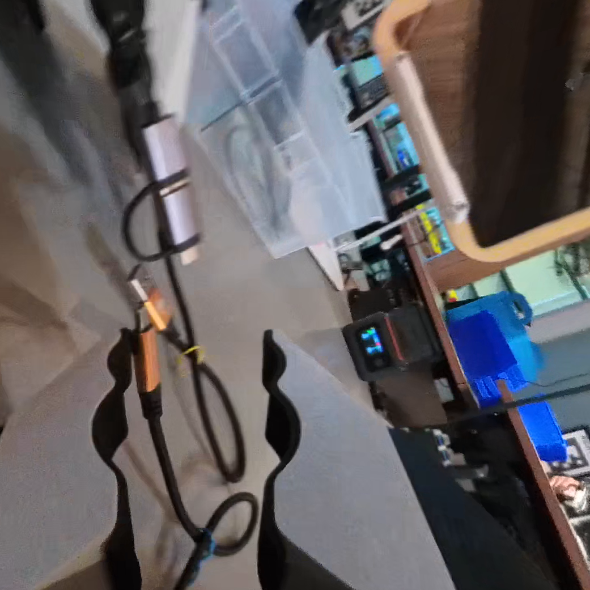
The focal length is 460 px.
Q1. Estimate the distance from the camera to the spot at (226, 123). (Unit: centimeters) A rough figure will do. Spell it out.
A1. thirty-nine centimetres

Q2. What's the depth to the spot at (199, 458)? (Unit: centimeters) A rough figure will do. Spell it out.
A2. twenty-two centimetres

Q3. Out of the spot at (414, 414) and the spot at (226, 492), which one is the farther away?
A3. the spot at (414, 414)

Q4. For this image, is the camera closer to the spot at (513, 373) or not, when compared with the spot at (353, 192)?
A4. no

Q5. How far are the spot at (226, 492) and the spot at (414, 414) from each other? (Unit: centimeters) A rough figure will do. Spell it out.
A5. fifty centimetres

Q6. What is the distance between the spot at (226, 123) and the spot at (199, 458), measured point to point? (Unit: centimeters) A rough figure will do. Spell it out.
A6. twenty-seven centimetres

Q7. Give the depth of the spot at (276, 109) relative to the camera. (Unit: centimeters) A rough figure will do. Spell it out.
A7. thirty-eight centimetres

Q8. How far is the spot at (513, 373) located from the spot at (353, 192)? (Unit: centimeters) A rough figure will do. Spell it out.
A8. one hundred eighty-five centimetres

